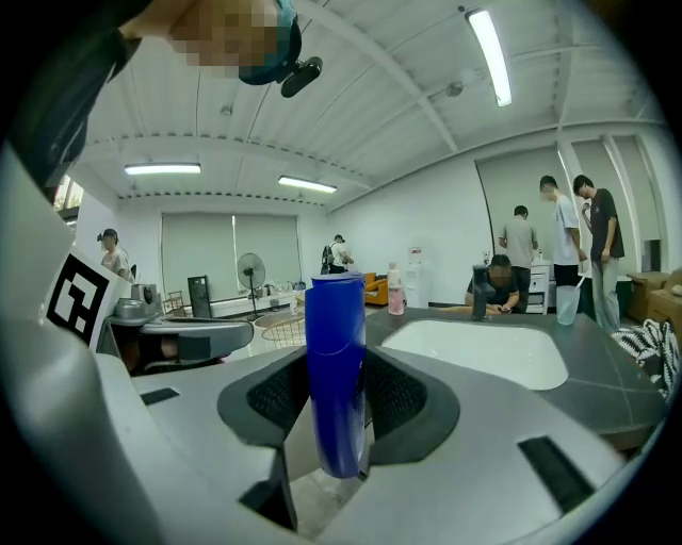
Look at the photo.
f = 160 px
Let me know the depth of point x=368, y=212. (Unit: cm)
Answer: Point x=368, y=212 sits about 369.3 cm away.
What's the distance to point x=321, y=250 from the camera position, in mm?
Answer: I'd estimate 4642 mm.
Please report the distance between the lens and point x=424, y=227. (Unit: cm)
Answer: Somewhere near 272.7 cm.
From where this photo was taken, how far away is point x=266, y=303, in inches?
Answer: About 138.4 in.
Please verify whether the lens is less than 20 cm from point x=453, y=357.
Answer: No.
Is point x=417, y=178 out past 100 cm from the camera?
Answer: Yes.
